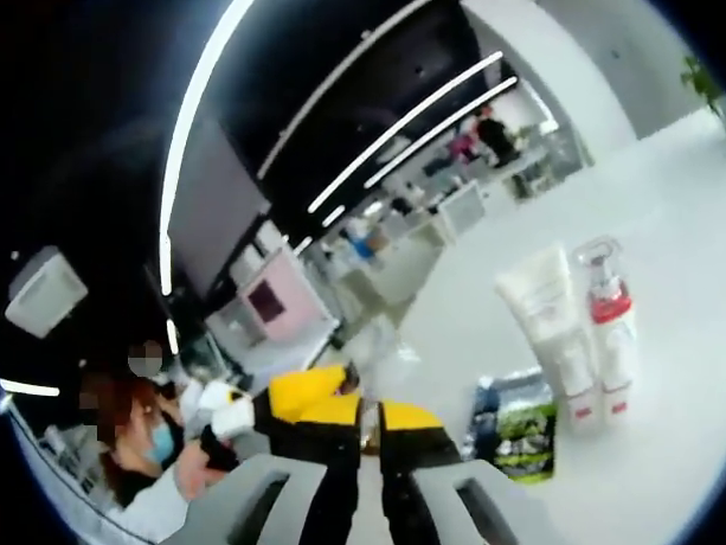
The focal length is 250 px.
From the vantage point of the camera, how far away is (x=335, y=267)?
3.433m

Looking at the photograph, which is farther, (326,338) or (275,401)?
(326,338)

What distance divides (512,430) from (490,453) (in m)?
0.035

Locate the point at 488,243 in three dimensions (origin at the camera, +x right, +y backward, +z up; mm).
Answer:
(430, -784, 103)

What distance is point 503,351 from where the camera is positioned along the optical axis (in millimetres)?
332

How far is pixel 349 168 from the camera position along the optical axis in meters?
4.282

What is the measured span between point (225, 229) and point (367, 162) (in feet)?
14.059

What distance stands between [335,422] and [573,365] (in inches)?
6.37

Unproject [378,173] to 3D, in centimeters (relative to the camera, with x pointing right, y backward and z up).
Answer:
(27.6, -442.3, 184.4)

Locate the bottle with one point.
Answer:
(608, 332)

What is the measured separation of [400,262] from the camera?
9.155 feet

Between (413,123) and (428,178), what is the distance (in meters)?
1.060

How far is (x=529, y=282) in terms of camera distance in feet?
0.493

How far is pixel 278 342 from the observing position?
787mm

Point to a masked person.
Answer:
[137, 449]

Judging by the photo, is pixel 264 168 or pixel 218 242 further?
pixel 264 168

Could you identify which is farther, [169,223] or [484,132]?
[484,132]

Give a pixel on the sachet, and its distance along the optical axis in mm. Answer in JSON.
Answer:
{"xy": [522, 423], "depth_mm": 199}

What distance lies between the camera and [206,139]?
482 millimetres

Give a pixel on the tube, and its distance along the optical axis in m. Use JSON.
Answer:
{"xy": [548, 327], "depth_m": 0.149}

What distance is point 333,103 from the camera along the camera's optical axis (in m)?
3.040
